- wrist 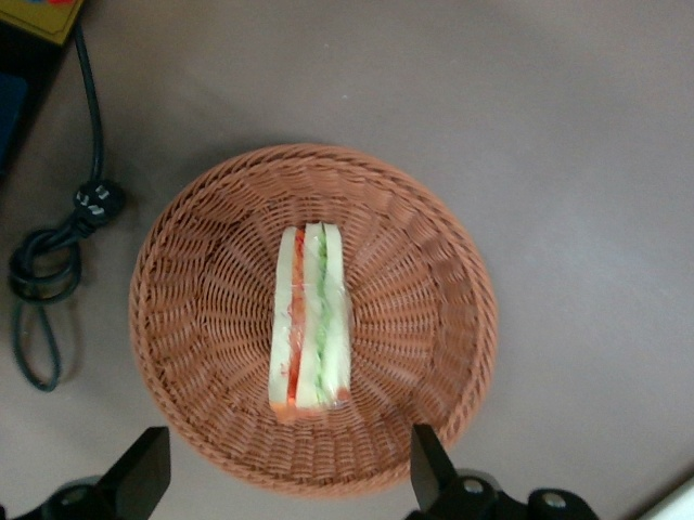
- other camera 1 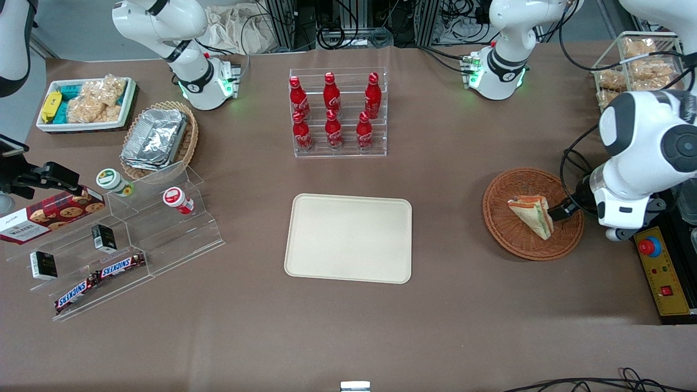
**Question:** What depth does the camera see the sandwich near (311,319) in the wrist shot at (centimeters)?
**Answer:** 29.7 centimetres

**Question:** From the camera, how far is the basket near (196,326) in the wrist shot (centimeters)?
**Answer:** 38.1 centimetres

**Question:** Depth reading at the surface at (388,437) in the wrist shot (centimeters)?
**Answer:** 36.7 centimetres

